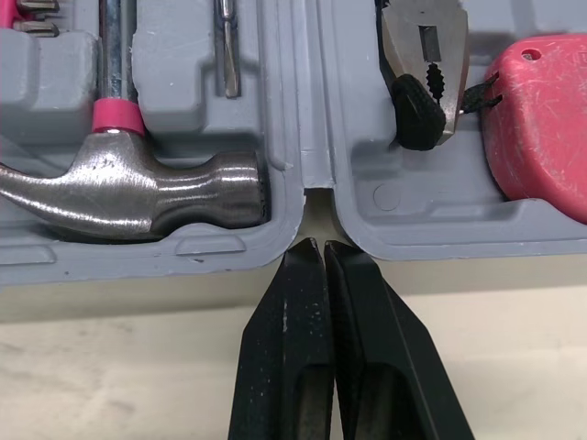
> What depth would a depth sensor at the camera report for the point at (451, 345)?
A. 163 mm
B. 114 mm
C. 56 mm
D. 80 mm
B. 114 mm
> Estimate how far from the lens the point at (570, 333) is.
A. 62 mm
B. 119 mm
B. 119 mm
> Depth reading at the point at (449, 47)?
A. 110 mm
B. 204 mm
C. 378 mm
A. 110 mm
> Report the depth value at the point at (328, 139).
A. 48 mm
B. 33 mm
C. 102 mm
D. 70 mm
C. 102 mm
